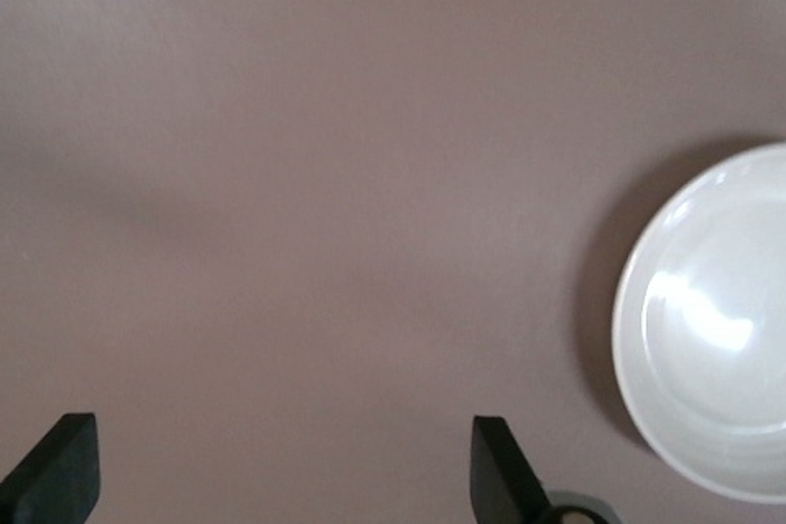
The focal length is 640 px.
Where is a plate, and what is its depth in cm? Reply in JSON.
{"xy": [730, 301], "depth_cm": 36.0}
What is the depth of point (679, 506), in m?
0.379
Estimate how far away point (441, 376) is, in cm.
36.6
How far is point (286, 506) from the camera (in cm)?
36.9
